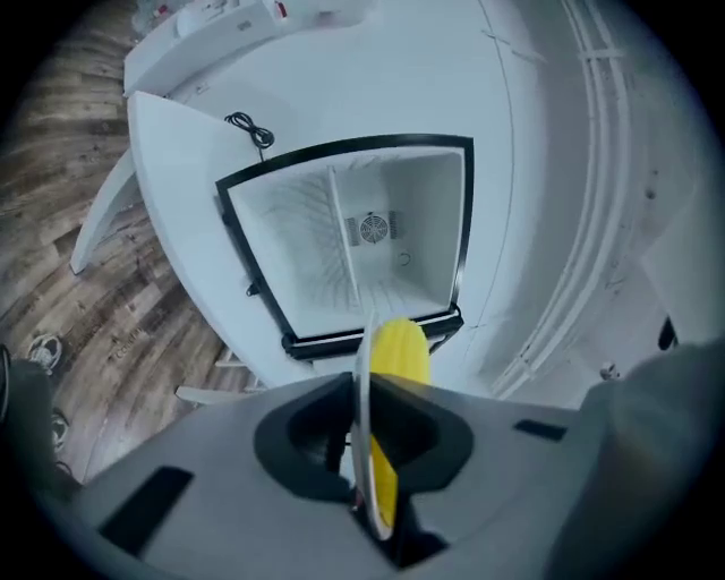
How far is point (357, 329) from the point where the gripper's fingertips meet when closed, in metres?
0.325

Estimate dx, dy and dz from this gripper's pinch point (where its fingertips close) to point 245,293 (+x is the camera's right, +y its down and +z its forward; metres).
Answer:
(-0.248, -0.047, 0.202)

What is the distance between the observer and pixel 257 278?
0.324 m

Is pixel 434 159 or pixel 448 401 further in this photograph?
pixel 434 159

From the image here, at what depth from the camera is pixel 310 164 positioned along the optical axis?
0.228 meters

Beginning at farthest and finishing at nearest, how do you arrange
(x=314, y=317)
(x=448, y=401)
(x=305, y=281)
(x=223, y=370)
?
1. (x=223, y=370)
2. (x=305, y=281)
3. (x=314, y=317)
4. (x=448, y=401)

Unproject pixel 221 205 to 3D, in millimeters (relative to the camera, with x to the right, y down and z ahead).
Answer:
(-270, -164, 253)

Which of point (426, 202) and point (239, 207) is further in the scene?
point (426, 202)

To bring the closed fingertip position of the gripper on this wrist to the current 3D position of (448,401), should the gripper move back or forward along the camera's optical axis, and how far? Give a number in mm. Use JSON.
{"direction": "back", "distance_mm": 46}

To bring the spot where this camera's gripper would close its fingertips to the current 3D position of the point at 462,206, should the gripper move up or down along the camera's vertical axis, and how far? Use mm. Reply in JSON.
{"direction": "up", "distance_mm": 214}

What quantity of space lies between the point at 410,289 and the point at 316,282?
31.3 centimetres

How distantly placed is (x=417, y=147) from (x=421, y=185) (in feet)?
0.604

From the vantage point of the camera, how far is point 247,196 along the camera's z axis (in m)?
0.248

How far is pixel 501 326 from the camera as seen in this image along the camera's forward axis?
168.9 cm

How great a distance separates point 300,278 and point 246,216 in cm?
27.5

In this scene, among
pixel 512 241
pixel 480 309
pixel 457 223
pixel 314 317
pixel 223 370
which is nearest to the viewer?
pixel 457 223

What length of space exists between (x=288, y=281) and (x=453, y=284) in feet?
1.358

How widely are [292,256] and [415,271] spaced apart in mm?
398

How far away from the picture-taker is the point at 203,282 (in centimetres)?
20.9

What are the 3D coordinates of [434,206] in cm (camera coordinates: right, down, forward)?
(17.3, -20.1, 36.7)

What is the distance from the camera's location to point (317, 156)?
8.60 inches

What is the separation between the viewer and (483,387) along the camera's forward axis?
7.276ft

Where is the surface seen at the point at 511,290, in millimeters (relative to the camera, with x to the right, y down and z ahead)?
(1474, -1, 1372)

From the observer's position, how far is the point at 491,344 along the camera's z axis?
1888 mm

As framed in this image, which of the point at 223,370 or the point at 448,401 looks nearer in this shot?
the point at 448,401

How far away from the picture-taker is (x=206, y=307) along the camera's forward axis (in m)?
0.213

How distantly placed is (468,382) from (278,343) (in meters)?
3.129
